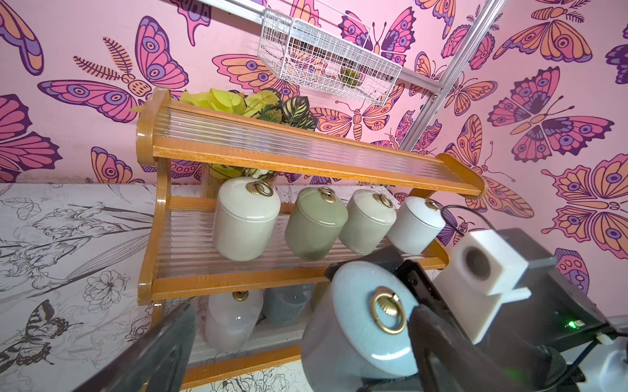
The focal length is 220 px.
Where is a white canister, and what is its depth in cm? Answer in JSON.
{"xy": [235, 316], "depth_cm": 28.5}
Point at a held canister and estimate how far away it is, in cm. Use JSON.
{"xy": [367, 322], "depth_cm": 14.6}
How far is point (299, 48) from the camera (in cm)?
52.1
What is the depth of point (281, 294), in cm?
33.6
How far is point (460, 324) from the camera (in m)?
0.18
